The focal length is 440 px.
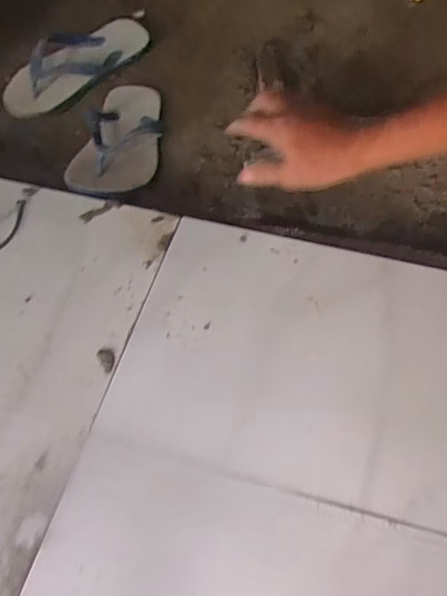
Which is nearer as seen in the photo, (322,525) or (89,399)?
(322,525)

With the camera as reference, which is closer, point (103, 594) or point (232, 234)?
point (103, 594)

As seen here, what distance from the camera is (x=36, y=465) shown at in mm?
363

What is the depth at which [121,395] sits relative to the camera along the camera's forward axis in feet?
1.26

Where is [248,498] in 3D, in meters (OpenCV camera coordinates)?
(0.019, 0.155, 0.340)

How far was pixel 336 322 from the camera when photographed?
41.2cm

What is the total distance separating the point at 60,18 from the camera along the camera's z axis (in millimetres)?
877

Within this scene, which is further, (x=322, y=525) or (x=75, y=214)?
(x=75, y=214)

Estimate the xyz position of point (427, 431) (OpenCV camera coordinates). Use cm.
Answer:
(16.8, 10.9, 35.7)

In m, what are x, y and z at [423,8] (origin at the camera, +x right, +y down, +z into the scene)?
(0.389, -0.564, 0.824)

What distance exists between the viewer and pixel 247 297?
42.4 cm

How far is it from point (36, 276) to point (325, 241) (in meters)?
0.30

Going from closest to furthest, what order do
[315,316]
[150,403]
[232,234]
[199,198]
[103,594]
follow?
[103,594], [150,403], [315,316], [232,234], [199,198]

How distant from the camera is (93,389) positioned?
0.39 meters

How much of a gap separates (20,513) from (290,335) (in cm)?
26.4

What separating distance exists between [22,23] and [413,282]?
0.95 m

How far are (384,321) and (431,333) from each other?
0.04 m

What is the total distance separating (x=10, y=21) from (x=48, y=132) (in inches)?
18.10

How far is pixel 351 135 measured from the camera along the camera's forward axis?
1.304 ft

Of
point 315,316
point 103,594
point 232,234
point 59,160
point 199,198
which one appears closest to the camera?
point 103,594

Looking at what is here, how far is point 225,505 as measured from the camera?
34.0 centimetres

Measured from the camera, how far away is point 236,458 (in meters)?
0.35

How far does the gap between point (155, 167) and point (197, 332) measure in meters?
0.26
